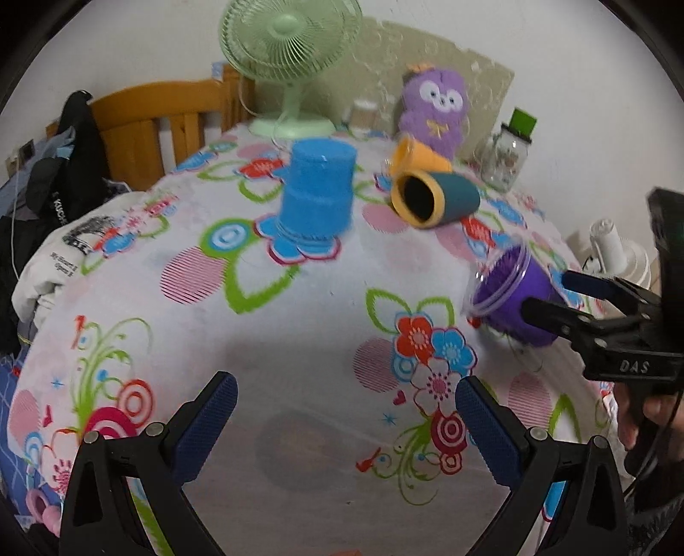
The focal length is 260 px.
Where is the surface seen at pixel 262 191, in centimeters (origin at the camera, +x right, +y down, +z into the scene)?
(-9.2, -12.0, 26.9)

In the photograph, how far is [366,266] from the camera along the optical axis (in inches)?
8.65

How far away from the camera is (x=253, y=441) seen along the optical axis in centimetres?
12.1

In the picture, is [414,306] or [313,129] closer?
[414,306]

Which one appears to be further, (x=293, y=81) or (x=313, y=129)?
(x=313, y=129)

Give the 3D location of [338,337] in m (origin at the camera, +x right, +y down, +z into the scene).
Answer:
(-0.003, 0.026, 0.173)

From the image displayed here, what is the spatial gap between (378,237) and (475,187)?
15.8cm

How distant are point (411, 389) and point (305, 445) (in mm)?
75

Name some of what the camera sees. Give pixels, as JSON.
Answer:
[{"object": "wooden chair", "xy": [142, 103]}, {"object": "white fan", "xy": [616, 252]}]

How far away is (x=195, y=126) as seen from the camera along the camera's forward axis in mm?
475

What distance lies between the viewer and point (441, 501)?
0.367 feet

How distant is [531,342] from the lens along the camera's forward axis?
0.599ft

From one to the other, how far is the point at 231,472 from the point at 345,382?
0.086m

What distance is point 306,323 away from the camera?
0.573ft

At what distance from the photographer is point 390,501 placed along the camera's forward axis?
0.111 meters

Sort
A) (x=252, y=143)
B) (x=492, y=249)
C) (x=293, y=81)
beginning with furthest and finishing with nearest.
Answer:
(x=252, y=143) > (x=293, y=81) > (x=492, y=249)

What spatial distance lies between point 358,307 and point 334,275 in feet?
0.113

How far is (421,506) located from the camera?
0.110 metres
